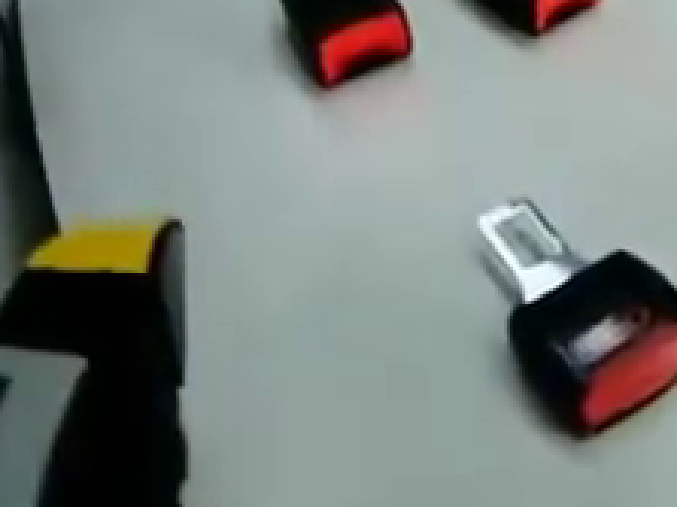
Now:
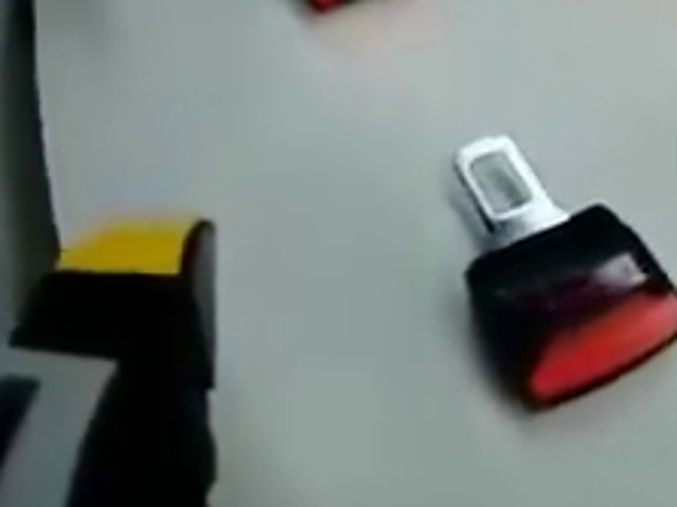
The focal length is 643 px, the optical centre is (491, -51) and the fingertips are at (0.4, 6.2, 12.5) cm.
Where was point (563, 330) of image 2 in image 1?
[606, 361]
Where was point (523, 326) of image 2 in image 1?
[568, 361]
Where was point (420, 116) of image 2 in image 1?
[436, 186]
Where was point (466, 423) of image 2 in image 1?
[516, 453]
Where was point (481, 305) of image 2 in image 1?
[522, 348]
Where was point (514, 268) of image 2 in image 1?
[552, 313]
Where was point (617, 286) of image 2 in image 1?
[650, 318]
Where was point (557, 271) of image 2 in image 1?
[592, 311]
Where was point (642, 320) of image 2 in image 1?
[675, 346]
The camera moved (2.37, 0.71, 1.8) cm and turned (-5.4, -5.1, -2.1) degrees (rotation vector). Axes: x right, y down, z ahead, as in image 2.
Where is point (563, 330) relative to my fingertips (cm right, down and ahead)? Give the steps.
Same point in image 1: (606, 361)
Lens distortion: too large to triangulate
Depth by eye: about 13.8 cm
Right of the camera: about 1.8 cm
Down from the camera: about 9.4 cm
Offset = (right, down, depth) - fingertips = (1.8, 9.4, 13.8) - (0.4, 6.2, 12.5) = (1.4, 3.2, 1.3) cm
Between the fingers? no
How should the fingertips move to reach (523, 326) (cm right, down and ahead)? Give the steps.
Same point in image 1: (568, 361)
Lens distortion: too large to triangulate
Depth by eye: about 14.0 cm
Right of the camera: about 0.8 cm
Down from the camera: about 9.4 cm
Offset = (right, down, depth) - fingertips = (0.8, 9.4, 14.0) - (0.4, 6.2, 12.5) = (0.4, 3.2, 1.5) cm
Between the fingers? no
